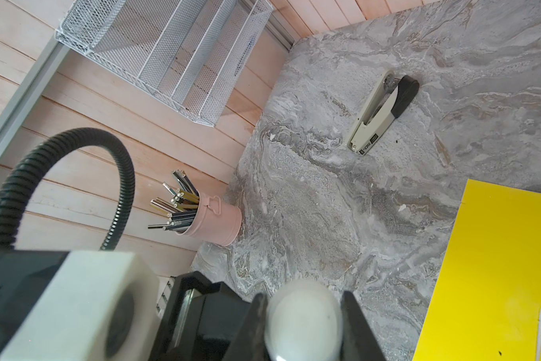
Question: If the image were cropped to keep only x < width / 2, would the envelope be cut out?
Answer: Yes.

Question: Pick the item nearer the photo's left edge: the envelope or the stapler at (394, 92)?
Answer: The stapler.

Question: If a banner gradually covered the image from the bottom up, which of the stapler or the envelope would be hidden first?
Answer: The envelope.

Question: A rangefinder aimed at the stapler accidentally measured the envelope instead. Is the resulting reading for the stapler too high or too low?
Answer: Too low.

